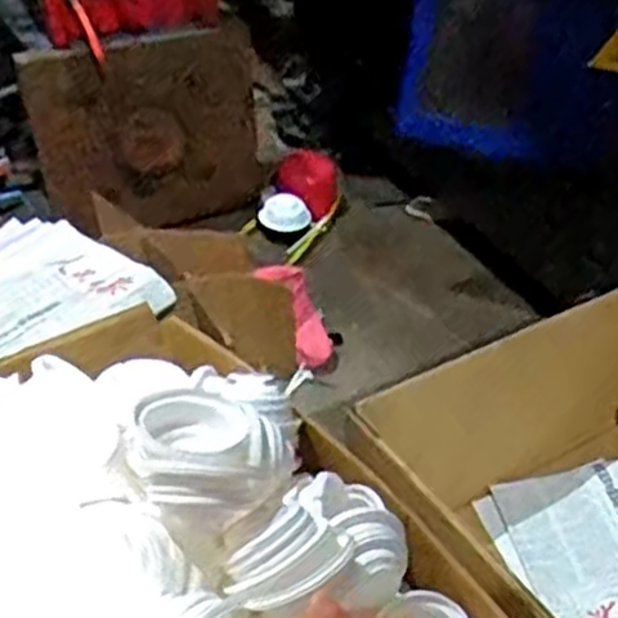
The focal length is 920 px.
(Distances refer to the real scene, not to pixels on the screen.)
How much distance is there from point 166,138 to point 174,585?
94.5 cm

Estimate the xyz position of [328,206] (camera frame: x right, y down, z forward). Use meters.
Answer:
(0.038, -0.169, 1.632)

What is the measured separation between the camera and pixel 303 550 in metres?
0.60

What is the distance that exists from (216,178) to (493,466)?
60.3 centimetres

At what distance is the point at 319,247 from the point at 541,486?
65.0cm

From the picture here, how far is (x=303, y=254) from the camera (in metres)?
1.51

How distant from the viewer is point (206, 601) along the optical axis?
55.8 cm

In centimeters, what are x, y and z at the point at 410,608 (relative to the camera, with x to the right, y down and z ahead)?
(7.2, 21.6, 63.9)

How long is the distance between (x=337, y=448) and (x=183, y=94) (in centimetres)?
81.7

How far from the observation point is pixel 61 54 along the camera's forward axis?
1.34m

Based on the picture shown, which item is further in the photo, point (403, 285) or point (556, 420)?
point (403, 285)

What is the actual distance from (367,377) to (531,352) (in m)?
0.24

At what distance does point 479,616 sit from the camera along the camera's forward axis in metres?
0.63

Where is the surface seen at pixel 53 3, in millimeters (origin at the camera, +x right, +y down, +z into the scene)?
(-325, -385, 1328)

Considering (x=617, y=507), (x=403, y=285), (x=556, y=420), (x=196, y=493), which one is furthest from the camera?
(x=403, y=285)

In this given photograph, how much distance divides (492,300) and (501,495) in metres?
0.50

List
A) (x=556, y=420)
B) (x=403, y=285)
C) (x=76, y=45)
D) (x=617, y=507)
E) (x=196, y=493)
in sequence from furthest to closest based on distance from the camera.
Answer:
(x=403, y=285) → (x=76, y=45) → (x=556, y=420) → (x=617, y=507) → (x=196, y=493)

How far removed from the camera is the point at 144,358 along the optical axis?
2.732 ft

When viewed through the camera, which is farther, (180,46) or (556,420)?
(180,46)

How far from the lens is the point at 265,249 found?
1541mm

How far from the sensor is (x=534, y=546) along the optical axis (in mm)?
1029

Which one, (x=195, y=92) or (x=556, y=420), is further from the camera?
(x=195, y=92)

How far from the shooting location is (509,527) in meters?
1.06
